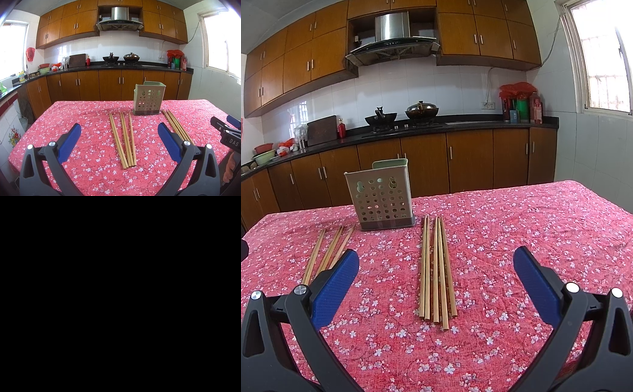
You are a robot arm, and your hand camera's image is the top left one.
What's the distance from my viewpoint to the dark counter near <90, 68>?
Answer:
Roughly 143 centimetres
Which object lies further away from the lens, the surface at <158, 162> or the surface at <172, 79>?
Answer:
The surface at <172, 79>
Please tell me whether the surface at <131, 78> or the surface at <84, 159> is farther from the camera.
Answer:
The surface at <131, 78>
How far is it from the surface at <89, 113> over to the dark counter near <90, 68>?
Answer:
Roughly 121 centimetres
